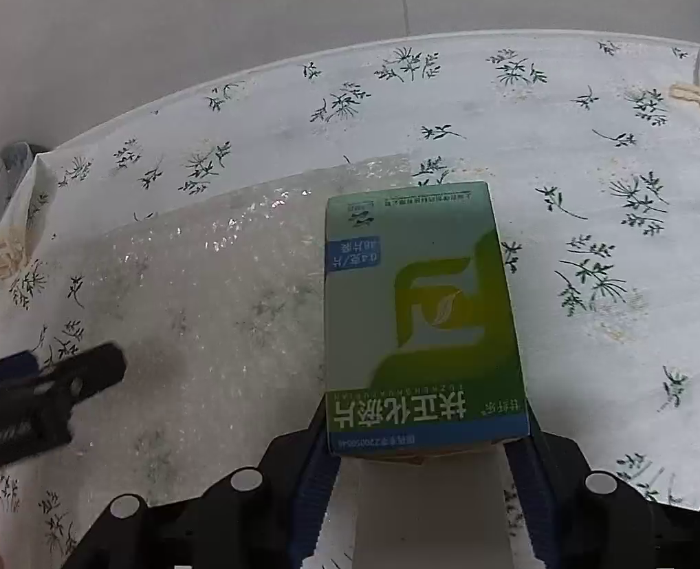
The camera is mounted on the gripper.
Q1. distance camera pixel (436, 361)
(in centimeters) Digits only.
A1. 9.7

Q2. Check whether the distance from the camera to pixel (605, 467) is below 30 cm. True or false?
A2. true

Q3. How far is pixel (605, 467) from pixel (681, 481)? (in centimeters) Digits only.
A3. 4.0

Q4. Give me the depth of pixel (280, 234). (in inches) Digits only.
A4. 9.2

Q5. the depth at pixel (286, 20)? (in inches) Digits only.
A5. 11.5

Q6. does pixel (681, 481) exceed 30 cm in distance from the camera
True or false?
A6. false

